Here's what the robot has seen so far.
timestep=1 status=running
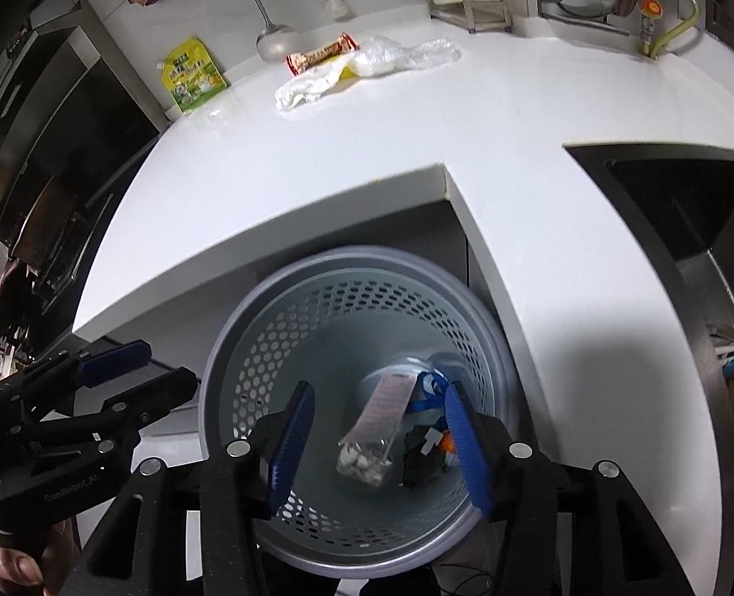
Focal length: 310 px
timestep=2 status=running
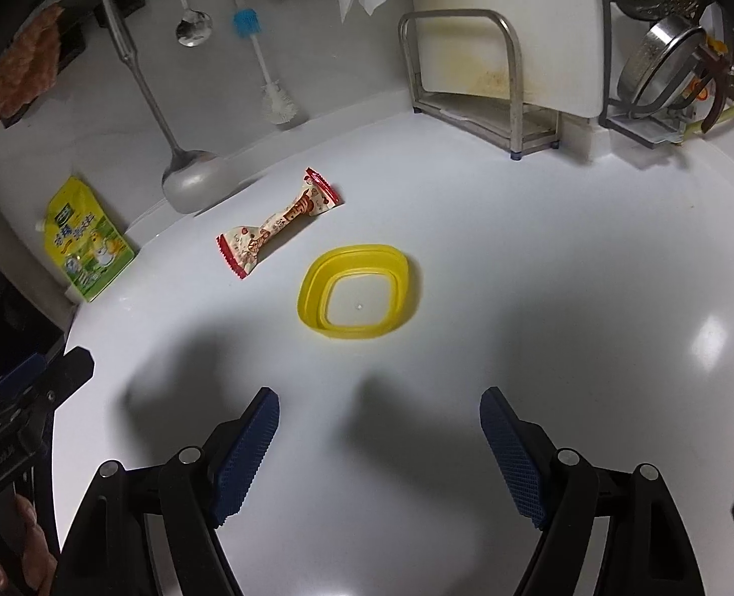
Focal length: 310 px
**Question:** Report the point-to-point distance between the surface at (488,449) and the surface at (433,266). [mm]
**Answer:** 131 millimeters

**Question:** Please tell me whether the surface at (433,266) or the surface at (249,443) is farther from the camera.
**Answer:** I think the surface at (433,266).

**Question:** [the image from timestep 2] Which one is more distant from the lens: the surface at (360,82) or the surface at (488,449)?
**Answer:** Farther: the surface at (360,82)

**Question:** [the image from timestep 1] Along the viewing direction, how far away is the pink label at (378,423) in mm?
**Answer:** Approximately 366 millimeters.

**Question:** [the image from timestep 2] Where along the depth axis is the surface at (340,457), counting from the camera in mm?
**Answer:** 152 millimeters or so.

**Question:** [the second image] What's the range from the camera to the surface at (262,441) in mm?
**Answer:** Looks like 91 millimeters.

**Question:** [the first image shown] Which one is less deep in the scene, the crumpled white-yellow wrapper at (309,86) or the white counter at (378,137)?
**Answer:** The white counter.

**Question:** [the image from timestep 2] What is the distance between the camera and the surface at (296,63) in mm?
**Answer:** Looks like 322 millimeters.

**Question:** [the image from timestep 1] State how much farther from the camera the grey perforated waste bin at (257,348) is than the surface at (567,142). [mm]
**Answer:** 120 millimeters farther.

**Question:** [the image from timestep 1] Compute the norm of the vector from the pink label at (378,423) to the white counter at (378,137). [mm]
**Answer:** Somewhere around 320 millimeters.

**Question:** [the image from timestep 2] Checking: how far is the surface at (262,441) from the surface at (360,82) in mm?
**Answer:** Just about 466 millimeters.

